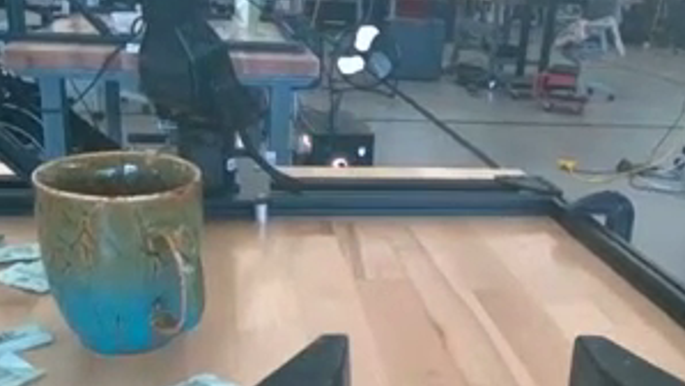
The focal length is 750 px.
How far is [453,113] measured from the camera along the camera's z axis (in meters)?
4.764

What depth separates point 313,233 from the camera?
2.349 ft

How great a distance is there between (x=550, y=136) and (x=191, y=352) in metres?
4.246

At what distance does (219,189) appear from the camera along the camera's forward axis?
75.4cm

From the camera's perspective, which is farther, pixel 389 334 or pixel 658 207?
pixel 658 207

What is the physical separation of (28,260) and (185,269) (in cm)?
23.2

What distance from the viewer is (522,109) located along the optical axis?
16.180 feet

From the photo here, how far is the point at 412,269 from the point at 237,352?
201mm

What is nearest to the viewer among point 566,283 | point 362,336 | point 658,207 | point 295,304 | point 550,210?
point 362,336

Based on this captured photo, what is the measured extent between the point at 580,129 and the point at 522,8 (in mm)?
942

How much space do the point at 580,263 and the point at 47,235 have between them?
449 mm

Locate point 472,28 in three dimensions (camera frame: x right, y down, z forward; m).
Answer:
(0.885, -1.099, 5.101)

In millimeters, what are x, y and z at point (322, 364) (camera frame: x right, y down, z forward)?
(-2, 22, 94)

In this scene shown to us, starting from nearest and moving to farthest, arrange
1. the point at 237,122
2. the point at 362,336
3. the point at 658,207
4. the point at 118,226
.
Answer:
the point at 118,226 < the point at 362,336 < the point at 237,122 < the point at 658,207

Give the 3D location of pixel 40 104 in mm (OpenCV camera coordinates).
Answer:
(-784, -226, 2024)

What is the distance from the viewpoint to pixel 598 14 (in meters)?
5.018

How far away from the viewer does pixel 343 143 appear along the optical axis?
3184mm

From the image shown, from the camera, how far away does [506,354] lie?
0.496 m

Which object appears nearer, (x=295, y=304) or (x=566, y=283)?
(x=295, y=304)

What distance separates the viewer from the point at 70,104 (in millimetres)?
2021

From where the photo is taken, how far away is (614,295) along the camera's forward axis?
0.599m

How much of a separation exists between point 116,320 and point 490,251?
1.192 ft
